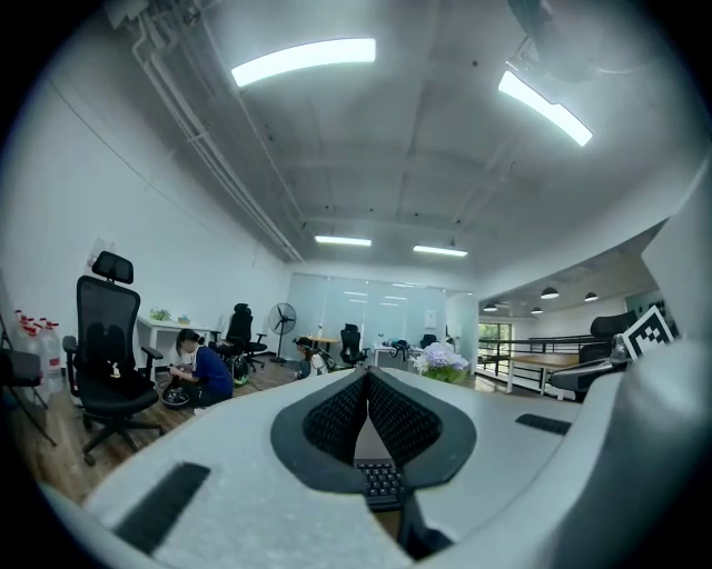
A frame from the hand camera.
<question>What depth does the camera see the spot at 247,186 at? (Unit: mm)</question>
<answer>About 2434 mm from the camera.</answer>
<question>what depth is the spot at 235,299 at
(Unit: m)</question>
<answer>2.801 m or so.</answer>
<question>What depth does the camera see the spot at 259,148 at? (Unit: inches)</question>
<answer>81.5 in, roughly.</answer>
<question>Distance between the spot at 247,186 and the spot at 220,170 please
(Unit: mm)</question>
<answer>That's roughly 902 mm.</answer>
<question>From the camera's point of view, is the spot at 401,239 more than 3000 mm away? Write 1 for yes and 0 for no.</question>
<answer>1</answer>
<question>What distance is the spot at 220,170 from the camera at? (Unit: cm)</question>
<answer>Depth: 158.9 cm.</answer>
